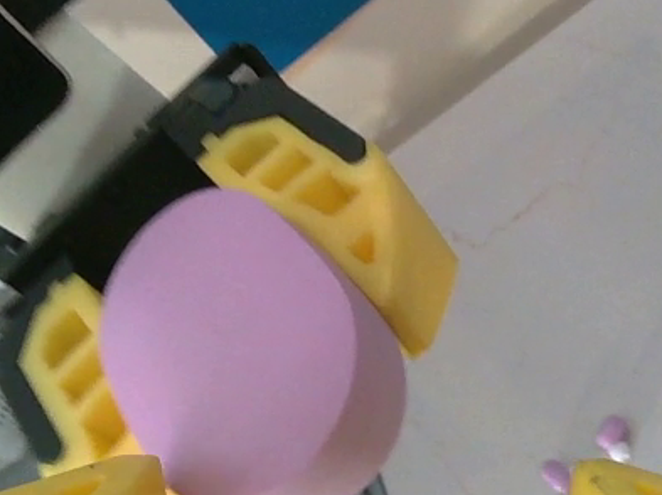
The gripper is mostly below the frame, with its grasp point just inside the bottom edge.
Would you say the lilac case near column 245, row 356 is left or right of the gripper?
left
